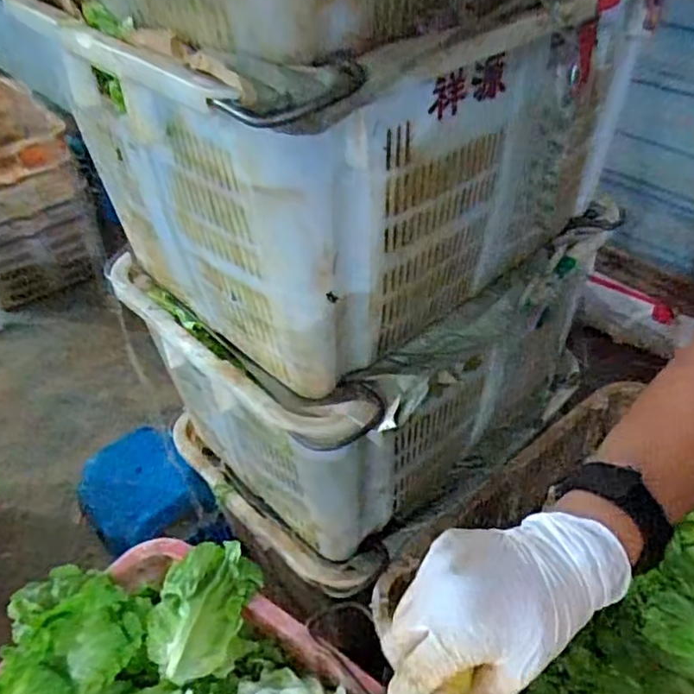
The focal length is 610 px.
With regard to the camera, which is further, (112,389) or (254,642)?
(112,389)

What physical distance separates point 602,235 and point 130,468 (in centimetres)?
102.9

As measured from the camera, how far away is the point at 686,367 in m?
0.381

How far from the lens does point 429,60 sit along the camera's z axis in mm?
469

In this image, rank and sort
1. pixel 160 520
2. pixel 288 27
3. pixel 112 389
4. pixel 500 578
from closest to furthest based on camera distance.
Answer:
pixel 500 578 < pixel 288 27 < pixel 160 520 < pixel 112 389

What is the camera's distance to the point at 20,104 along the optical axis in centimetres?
228.5

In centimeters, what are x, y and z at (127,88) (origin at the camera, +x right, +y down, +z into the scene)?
(-17.9, -21.2, 52.0)

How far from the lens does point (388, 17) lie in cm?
48.7

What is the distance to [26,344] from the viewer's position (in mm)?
2059

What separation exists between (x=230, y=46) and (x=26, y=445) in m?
1.494

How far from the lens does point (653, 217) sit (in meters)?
1.117

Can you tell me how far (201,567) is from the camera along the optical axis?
2.800 ft

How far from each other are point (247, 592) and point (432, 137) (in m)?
0.628

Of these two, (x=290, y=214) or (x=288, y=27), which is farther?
(x=290, y=214)

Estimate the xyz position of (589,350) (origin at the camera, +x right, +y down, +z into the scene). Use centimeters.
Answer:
(72.9, 0.9, 179.1)

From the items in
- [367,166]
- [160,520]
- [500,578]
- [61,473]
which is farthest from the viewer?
[61,473]

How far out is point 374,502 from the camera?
825 millimetres

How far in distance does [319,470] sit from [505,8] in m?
0.510

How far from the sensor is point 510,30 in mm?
513

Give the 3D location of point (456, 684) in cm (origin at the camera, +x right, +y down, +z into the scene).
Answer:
(5.2, 16.0, 28.5)

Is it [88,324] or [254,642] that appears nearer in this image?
[254,642]

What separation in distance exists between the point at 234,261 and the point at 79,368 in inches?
63.33

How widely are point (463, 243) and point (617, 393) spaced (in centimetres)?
57.7
